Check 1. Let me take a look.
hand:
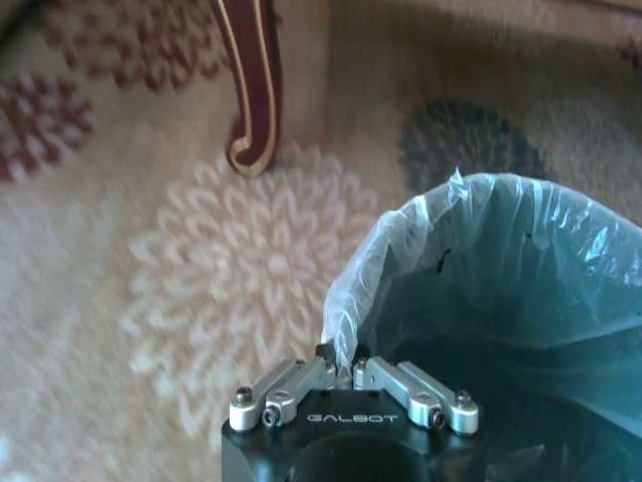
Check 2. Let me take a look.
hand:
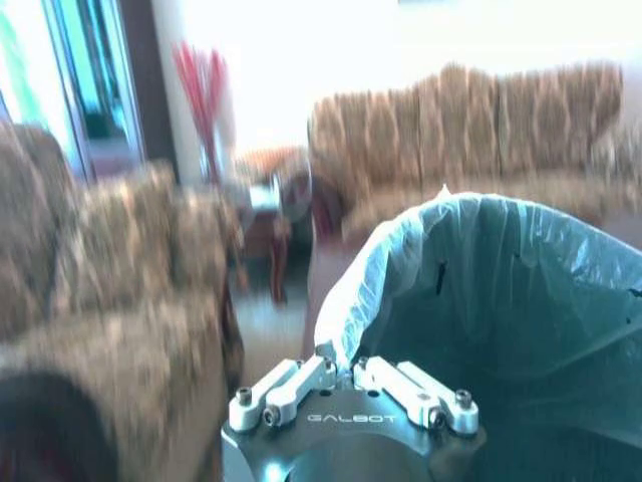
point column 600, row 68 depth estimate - 209 centimetres
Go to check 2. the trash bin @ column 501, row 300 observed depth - 25 centimetres
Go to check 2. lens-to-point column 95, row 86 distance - 222 centimetres
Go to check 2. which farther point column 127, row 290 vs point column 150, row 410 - Point column 127, row 290
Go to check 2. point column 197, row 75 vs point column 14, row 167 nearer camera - Point column 14, row 167
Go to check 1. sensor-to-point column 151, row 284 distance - 52 centimetres
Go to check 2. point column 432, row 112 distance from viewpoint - 222 centimetres
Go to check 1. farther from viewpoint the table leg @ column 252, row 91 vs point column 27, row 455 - The table leg @ column 252, row 91
